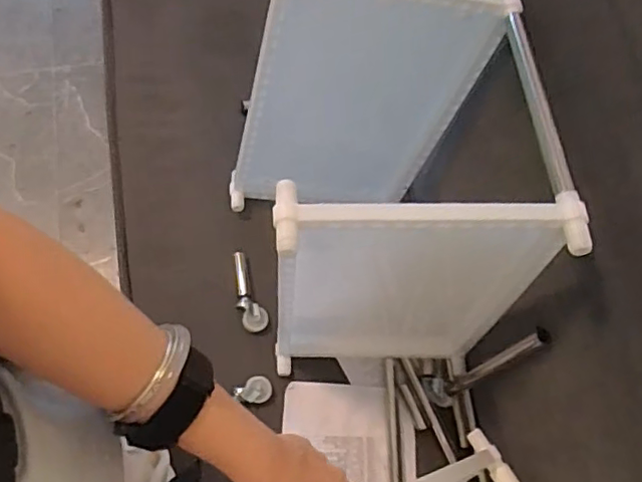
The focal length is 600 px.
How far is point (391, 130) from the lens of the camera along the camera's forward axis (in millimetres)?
921

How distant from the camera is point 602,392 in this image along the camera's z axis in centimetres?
67.9

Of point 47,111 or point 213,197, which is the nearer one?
point 213,197

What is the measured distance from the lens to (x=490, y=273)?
0.737m

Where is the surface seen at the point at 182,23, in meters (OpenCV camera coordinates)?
(-0.275, -0.430, 1.176)

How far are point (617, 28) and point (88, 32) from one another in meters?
1.308

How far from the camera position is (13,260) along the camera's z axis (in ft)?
0.928

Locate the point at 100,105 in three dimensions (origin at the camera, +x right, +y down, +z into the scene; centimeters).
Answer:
(-53.3, -32.6, 143.1)

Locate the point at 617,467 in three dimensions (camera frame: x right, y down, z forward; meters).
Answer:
(0.320, 0.245, 0.657)

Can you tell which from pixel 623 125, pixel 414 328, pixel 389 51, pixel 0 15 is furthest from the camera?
pixel 0 15

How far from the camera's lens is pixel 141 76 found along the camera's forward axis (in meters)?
1.102

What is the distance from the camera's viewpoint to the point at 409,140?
0.938 meters

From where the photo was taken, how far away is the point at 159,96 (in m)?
1.093

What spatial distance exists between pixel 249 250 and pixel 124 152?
0.282m

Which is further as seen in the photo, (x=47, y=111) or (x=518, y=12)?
(x=47, y=111)

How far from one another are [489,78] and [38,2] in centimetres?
131.4

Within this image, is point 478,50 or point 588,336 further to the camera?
point 478,50

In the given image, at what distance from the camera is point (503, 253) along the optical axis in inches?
27.75

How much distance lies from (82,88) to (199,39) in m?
0.449

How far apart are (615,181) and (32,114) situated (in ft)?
4.193

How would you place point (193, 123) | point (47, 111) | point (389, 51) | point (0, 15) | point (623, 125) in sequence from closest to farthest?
point (623, 125)
point (389, 51)
point (193, 123)
point (47, 111)
point (0, 15)

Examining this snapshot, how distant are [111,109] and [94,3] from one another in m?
0.672

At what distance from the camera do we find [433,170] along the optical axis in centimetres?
93.0
